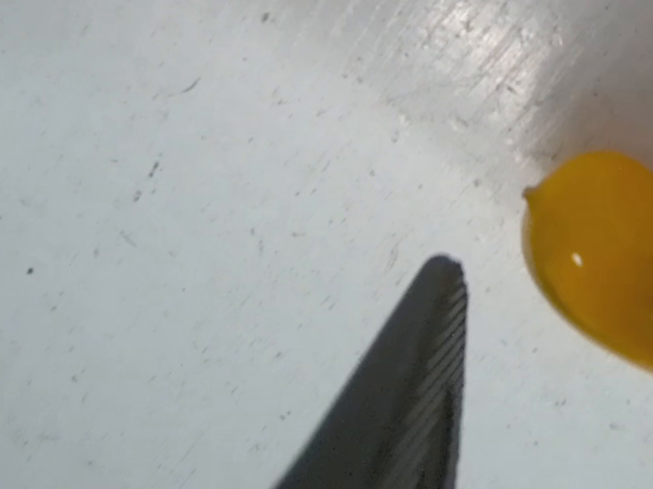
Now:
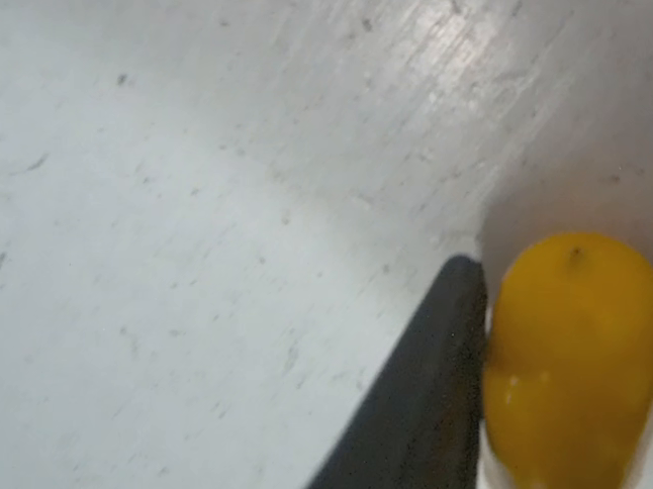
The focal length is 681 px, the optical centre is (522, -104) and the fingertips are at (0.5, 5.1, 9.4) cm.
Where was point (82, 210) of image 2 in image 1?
[225, 127]
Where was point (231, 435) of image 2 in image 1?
[337, 325]
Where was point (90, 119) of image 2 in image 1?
[236, 50]
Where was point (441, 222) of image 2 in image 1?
[524, 143]
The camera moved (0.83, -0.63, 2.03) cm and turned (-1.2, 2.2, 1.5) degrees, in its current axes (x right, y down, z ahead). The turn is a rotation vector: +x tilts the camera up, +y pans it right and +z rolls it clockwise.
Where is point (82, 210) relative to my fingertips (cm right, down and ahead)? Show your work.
Same point in image 1: (225, 127)
Lens distortion: small
With the camera's turn undone = (225, 127) rotated by (1.2, -2.2, -1.5) degrees = (202, 123)
Disparity in x = 202 - 82 = 120 px
Pixels from centre = 202 - 522 = -320 px
Depth = (focal length · move right - pixels from centre · move ahead) / disparity = (681 · 0.83 - (-320) · 2.03) / 120 = (565.23 - (-649.6)) / 120 = 1214.83 / 120 = 10.1 cm
Right of the camera ≈ -6.5 cm
Down from the camera ≈ 4.4 cm
From the fingertips = (right, down, depth) - fingertips = (-6.5, 4.4, 10.1) - (0.5, 5.1, 9.4) = (-7.0, -0.7, 0.7) cm
Between the fingers? no
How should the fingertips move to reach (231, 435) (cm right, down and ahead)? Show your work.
Same point in image 1: (337, 325)
Lens distortion: small
With the camera's turn undone = (337, 325) rotated by (1.2, -2.2, -1.5) degrees = (322, 315)
Disparity in y = 315 - 435 = -120 px
Pixels from centre = 315 - (-104) = 419 px
Depth = (focal length · move down - pixels from centre · move ahead) / disparity = (681 · (-0.63) - 419 · 2.03) / (-120) = (-429.03 - 850.57) / (-120) = -1279.6 / (-120) = 10.7 cm
Right of the camera ≈ -4.6 cm
Down from the camera ≈ 7.9 cm
From the fingertips = (right, down, depth) - fingertips = (-4.6, 7.9, 10.7) - (0.5, 5.1, 9.4) = (-5.1, 2.8, 1.3) cm
Between the fingers? no
